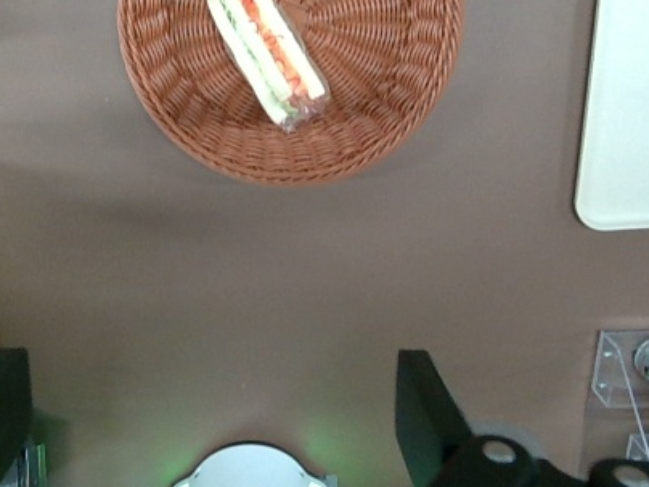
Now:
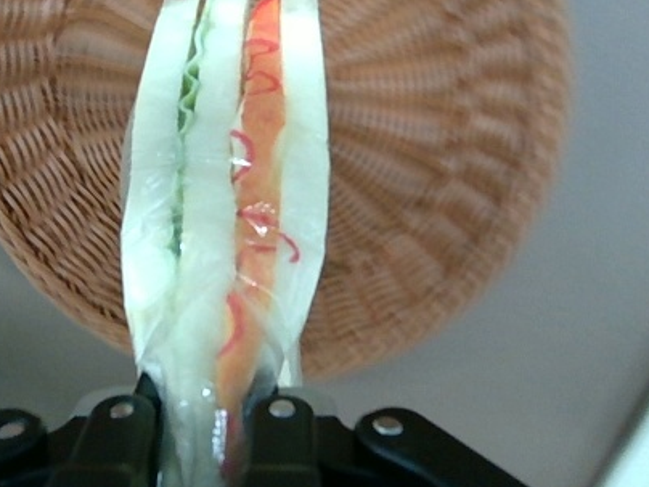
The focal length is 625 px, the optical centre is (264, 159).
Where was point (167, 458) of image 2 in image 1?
moved
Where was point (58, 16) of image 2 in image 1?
[167, 20]
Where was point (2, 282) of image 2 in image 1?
[186, 189]
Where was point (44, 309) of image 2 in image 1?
[216, 195]
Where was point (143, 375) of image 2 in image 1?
on the gripper
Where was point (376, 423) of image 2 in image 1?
on the gripper
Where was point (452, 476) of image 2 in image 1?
on the gripper
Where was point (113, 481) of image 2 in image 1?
on the gripper
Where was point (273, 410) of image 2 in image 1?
on the gripper
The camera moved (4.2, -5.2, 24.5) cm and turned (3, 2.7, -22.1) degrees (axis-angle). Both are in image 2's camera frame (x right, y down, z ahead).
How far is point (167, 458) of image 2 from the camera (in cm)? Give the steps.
Match in image 1: it moved, so can't triangulate
Depth ≈ 11.8 cm
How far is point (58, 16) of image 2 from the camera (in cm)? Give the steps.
Match in image 1: (167, 20)
Lens distortion: small
Corrected for the turn = (167, 20) rotated by (-3, -2.7, 22.1) degrees = (192, 21)
Shift in x = 192 − 58 = 134 px
Pixels from centre = 192 − 264 = -72 px
Depth = (focal length × move right − pixels from centre × move ahead) ÷ shift = (625 × 4.2 − (-72) × 24.5) ÷ 134 = (2625 − (-1764)) ÷ 134 = 4389 ÷ 134 = 32.8 cm
